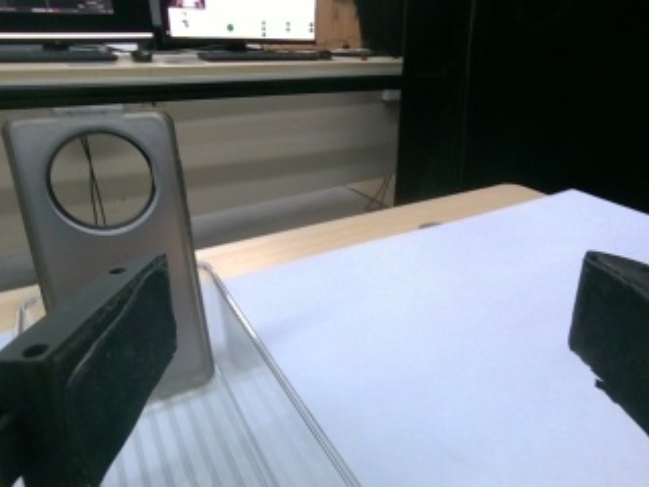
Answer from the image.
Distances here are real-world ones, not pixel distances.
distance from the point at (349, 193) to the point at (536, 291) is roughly 206.1 cm
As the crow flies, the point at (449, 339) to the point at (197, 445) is 18.8 cm.
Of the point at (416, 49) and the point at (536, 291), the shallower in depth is the point at (536, 291).
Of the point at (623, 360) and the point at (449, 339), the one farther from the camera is the point at (449, 339).
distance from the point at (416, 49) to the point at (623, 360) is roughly 144.0 cm
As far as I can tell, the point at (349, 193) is 242.4 cm from the camera.
